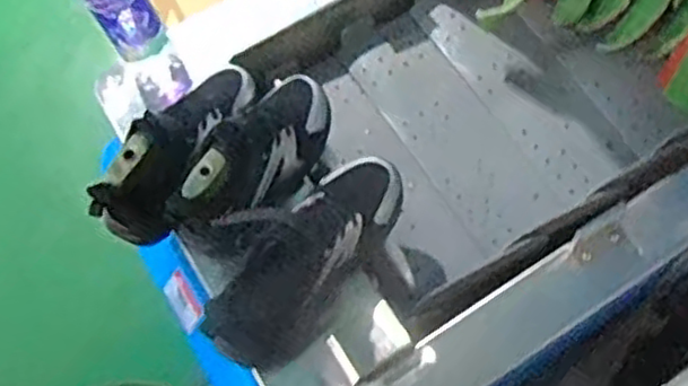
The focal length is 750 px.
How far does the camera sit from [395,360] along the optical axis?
815 millimetres

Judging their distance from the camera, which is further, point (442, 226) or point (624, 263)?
point (442, 226)

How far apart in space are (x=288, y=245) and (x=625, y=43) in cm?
50.9

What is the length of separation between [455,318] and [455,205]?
169 millimetres

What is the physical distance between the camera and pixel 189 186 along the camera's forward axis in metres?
0.825

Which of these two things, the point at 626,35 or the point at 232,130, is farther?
the point at 626,35

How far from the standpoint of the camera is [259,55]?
105.1cm

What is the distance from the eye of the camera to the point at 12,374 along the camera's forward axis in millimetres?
1892

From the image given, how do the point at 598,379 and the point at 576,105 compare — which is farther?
the point at 598,379

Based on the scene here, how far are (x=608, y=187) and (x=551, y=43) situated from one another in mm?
236

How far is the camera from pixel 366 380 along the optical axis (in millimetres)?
808

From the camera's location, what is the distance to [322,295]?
84.1cm

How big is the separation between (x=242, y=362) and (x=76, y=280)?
126.2 cm

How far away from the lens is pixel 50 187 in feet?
6.457

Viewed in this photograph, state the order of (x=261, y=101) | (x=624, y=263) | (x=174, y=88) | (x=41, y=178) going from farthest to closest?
(x=41, y=178)
(x=174, y=88)
(x=261, y=101)
(x=624, y=263)

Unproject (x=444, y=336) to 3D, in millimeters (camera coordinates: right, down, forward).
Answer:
(113, 160, 827)

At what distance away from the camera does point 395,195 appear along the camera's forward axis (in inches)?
34.19

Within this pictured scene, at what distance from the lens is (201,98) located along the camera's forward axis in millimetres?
929

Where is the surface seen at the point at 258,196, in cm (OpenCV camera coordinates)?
(-9.3, 0.5, 87.0)

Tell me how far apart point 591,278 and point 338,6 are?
1.687ft

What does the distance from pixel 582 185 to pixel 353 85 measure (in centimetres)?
34.3

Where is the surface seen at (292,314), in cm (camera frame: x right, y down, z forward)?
(-5.3, 13.0, 81.8)

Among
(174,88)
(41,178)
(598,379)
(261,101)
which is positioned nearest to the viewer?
(261,101)
